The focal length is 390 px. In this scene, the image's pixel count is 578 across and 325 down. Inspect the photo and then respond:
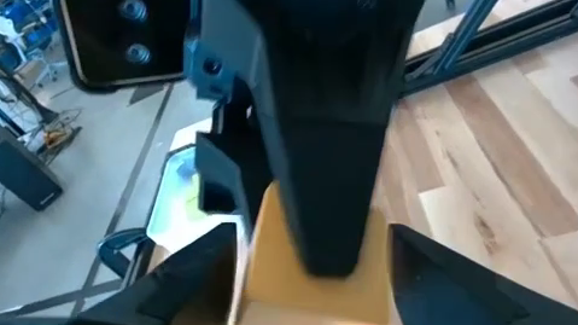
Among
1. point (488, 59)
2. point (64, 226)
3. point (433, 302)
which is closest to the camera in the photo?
point (433, 302)

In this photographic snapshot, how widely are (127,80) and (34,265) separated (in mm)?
2926

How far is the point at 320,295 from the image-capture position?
0.259ft

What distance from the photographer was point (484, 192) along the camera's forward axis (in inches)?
17.11

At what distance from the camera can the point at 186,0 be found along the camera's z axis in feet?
0.449

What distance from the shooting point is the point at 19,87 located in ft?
13.527

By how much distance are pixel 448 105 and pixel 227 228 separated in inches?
20.90

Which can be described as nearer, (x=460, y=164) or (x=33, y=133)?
(x=460, y=164)

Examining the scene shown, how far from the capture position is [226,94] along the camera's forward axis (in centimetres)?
14.9

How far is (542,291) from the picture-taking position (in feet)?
1.107

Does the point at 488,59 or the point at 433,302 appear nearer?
the point at 433,302

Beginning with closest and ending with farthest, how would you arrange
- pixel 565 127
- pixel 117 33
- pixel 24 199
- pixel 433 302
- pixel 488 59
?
pixel 433 302
pixel 117 33
pixel 565 127
pixel 488 59
pixel 24 199

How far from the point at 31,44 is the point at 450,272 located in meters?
6.278

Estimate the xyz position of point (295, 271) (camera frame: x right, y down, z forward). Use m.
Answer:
(0.001, 0.023, 0.082)

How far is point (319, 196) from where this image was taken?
8.7 centimetres

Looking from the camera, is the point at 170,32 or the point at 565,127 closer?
the point at 170,32

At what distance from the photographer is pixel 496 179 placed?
441 millimetres

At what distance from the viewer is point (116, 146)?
10.720 ft

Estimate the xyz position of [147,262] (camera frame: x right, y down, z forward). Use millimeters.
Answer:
(-218, 155, 595)

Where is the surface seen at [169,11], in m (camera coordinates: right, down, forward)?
(-0.042, -0.052, 0.137)

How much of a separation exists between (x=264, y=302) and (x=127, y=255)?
0.621 metres

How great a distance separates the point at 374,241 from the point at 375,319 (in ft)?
0.059

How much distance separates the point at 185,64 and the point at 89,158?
11.783ft
